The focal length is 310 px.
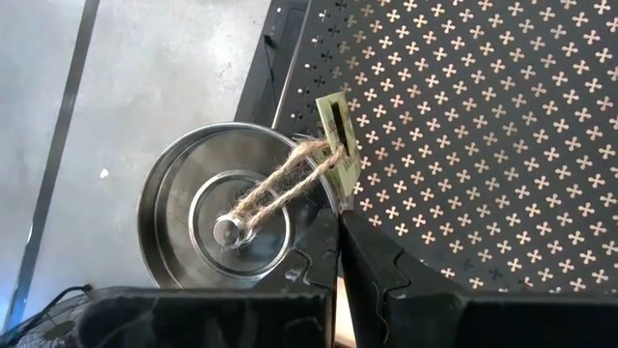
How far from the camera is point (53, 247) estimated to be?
1313mm

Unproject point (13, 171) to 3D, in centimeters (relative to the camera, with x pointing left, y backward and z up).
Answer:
(130.7, -135.7, 2.7)

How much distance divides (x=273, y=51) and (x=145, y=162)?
0.845m

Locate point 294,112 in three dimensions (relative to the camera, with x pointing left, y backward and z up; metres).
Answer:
(0.018, -0.323, 0.067)

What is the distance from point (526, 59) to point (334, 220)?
0.292 metres

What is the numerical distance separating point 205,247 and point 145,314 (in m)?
0.107

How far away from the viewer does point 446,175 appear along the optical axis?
0.974 feet

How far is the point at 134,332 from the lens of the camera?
0.036 m

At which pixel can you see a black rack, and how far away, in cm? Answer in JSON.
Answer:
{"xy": [463, 126], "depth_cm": 29.3}

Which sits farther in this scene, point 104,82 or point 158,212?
point 104,82

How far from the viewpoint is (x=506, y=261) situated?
0.287 metres

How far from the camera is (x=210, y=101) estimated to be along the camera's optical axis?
45.52 inches

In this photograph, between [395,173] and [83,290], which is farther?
[83,290]

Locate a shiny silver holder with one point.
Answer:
[217, 227]

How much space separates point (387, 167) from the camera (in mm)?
307

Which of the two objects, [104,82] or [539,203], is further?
[104,82]

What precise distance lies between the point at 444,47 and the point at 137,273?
52.11 inches

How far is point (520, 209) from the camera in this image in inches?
11.19

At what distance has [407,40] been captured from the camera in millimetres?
302
